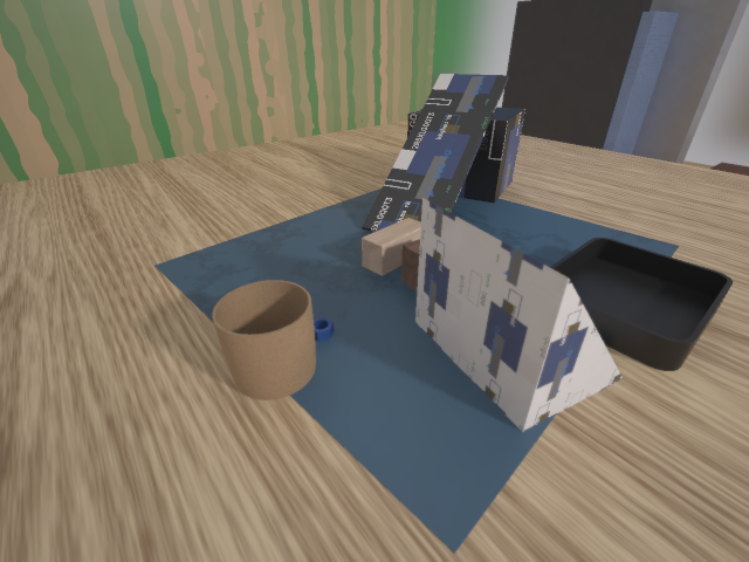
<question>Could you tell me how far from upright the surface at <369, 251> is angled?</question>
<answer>~0 degrees</answer>
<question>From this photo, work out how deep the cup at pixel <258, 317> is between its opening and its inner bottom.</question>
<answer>~4.5 cm</answer>
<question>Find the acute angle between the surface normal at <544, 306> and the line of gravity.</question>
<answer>~90 degrees</answer>
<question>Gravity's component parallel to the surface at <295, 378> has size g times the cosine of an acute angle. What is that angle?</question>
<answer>~4 degrees</answer>
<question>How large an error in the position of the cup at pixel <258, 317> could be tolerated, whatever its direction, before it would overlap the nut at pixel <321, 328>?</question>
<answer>~0.9 cm</answer>
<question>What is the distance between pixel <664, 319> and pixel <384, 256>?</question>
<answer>~22.3 cm</answer>
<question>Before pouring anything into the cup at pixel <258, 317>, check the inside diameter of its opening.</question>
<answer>~5.4 cm</answer>
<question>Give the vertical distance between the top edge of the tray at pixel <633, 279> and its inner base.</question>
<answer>~2.1 cm</answer>
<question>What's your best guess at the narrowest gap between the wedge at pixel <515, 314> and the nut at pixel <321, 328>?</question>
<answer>~6.3 cm</answer>
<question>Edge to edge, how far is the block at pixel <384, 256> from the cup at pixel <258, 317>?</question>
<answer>~10.9 cm</answer>
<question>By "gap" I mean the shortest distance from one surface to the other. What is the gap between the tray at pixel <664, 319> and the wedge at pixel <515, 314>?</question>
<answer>~0.6 cm</answer>
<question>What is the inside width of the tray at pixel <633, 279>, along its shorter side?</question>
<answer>~9.9 cm</answer>
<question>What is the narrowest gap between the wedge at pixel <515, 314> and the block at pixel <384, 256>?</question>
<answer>~7.2 cm</answer>
